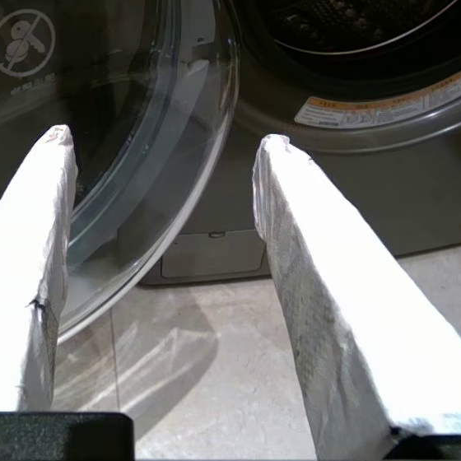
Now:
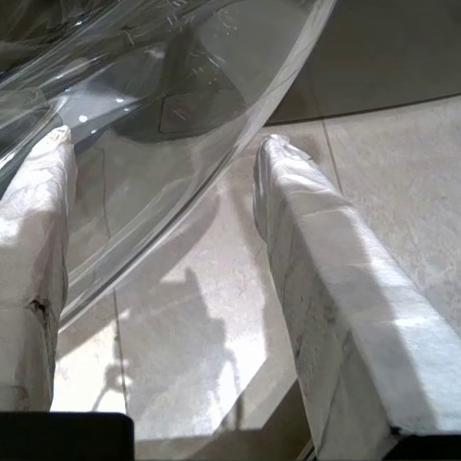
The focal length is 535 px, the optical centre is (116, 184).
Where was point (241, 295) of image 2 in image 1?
[241, 430]
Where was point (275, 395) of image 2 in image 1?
out of view
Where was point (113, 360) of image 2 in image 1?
out of view
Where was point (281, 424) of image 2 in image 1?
out of view
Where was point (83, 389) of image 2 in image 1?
out of view
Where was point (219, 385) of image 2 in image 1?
out of view
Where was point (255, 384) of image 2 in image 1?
out of view
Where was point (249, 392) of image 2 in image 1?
out of view
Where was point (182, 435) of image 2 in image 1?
out of view
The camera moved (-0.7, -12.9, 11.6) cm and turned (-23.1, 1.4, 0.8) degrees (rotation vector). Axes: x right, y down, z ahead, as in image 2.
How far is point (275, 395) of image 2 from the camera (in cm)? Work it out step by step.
Same point in image 1: out of view, so can't triangulate
Depth by eye ≈ 68.9 cm
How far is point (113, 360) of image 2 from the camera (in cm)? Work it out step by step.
Same point in image 1: out of view, so can't triangulate
Depth by eye ≈ 71.8 cm
